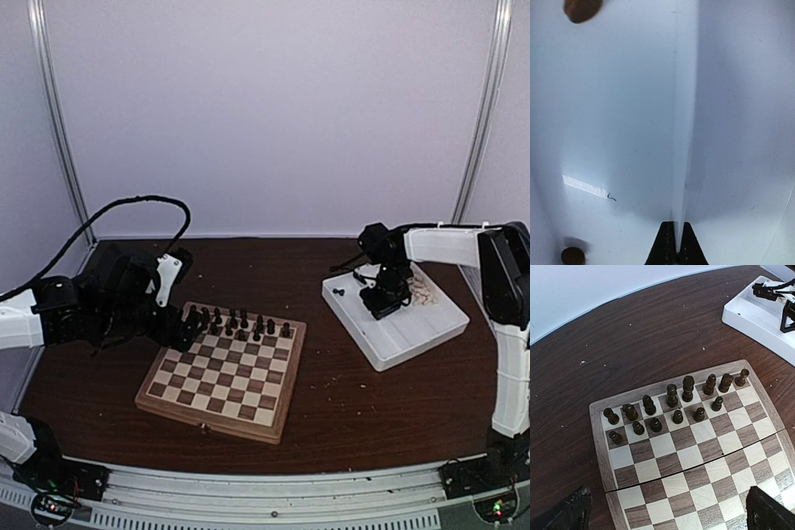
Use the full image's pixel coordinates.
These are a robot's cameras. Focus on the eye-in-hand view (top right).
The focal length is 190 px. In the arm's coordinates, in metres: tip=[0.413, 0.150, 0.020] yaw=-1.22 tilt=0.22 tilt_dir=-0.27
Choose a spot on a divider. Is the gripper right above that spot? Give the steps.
Divider: at (678, 138)
Spot straight below the gripper: (673, 224)
Offset right in the picture: about 0.003 m
Offset up in the picture: about 0.051 m
Picture right, in the arm's axes = (cos(yaw), sin(yaw)) = (cos(-1.22), sin(-1.22)) = (0.344, -0.939)
Picture up, in the arm's axes = (-sin(yaw), cos(yaw)) = (0.939, 0.344)
Move = offset right * picture right + offset up * picture up = 0.003 * (0.344, -0.939) + 0.051 * (0.939, 0.344) = (0.049, 0.015) m
Goal = tip + move = (0.413, 0.150) + (0.049, 0.015) = (0.462, 0.165) m
Distance to move = sqrt(0.049^2 + 0.015^2) = 0.051 m
Lined up (within 0.02 m)? 0.051 >= 0.02, so no
